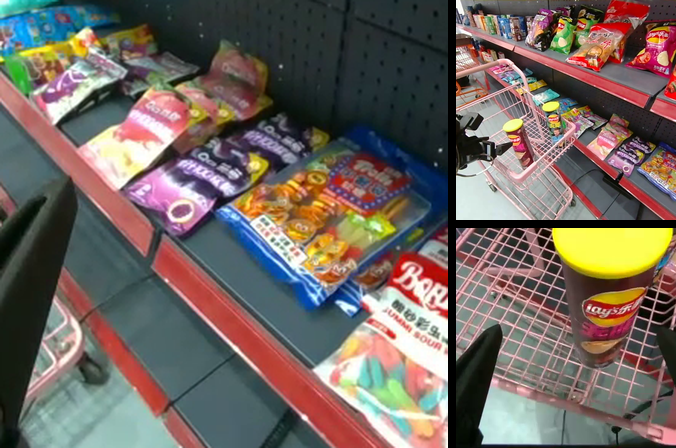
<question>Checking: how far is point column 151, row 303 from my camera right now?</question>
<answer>100.8 centimetres</answer>
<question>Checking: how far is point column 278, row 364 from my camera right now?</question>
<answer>47.7 centimetres</answer>
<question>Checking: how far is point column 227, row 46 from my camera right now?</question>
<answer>79.1 centimetres</answer>
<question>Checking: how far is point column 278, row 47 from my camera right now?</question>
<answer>71.1 centimetres</answer>
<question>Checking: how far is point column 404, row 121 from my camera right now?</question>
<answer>60.5 centimetres</answer>
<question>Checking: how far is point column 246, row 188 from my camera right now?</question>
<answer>61.1 centimetres</answer>
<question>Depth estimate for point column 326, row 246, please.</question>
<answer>51.1 centimetres</answer>
